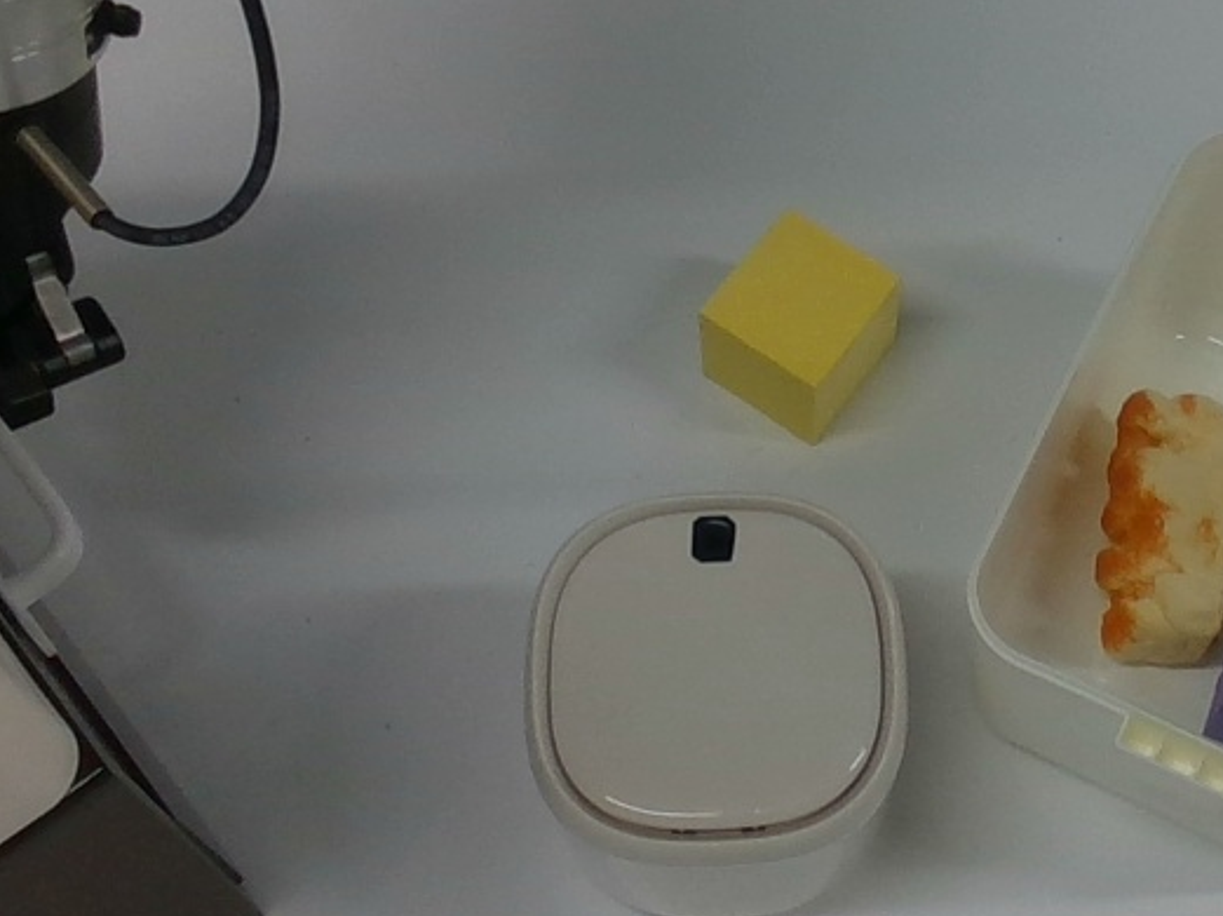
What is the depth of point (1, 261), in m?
0.652
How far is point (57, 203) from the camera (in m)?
0.648
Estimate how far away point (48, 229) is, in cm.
65.1
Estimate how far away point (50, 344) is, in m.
0.666
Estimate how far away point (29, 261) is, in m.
0.655
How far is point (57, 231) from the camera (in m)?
0.656
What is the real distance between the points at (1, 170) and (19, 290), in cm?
4.8
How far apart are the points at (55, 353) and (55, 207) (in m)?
0.048
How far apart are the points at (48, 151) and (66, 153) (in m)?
0.008
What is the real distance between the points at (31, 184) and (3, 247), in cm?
2.9
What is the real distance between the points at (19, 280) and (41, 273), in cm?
0.8
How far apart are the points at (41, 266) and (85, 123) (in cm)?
5.2
